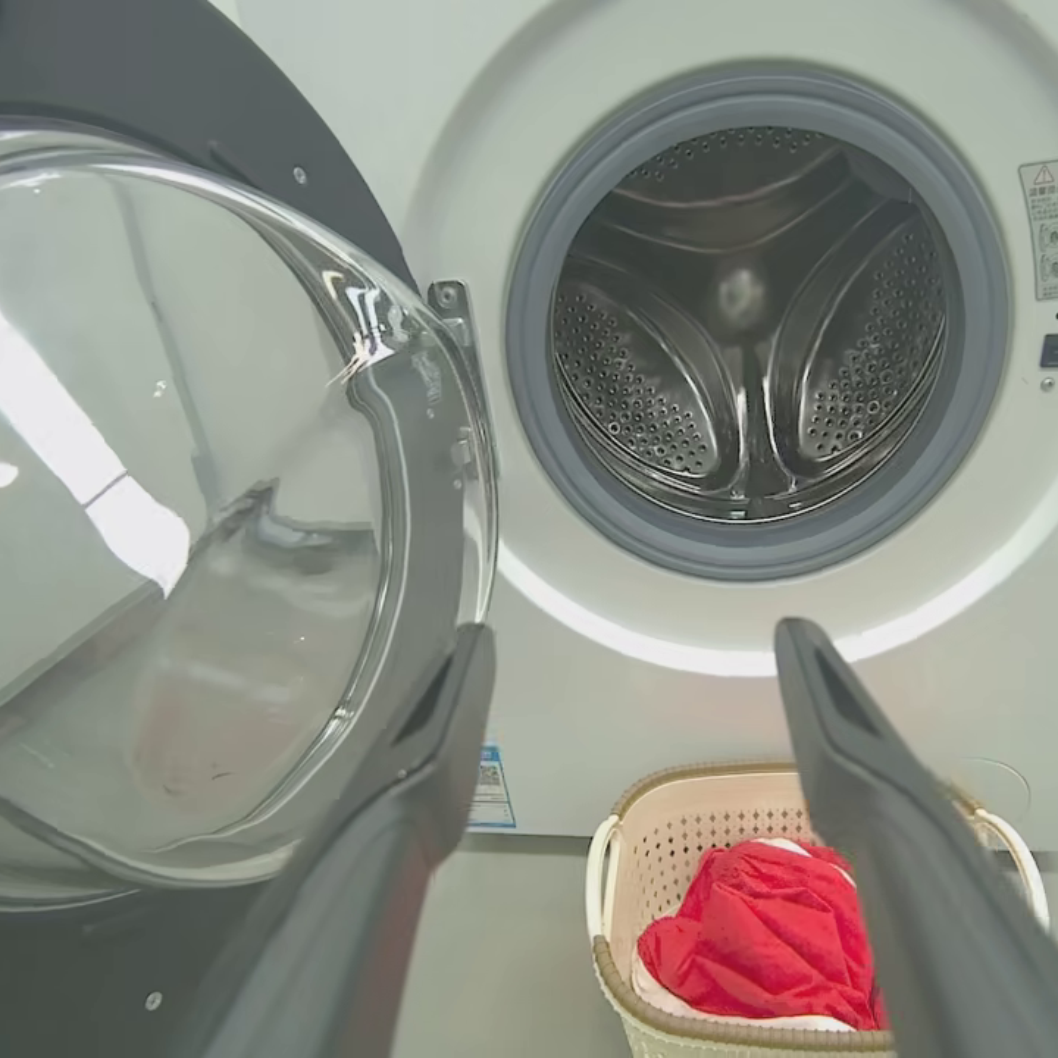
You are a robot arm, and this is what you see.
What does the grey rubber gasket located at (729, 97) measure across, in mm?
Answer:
approx. 312 mm
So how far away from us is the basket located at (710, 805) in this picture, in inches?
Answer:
approx. 23.8 in
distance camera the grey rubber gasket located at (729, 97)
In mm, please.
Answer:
approx. 407 mm
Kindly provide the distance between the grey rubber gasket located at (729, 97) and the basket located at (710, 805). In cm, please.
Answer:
approx. 51.6 cm
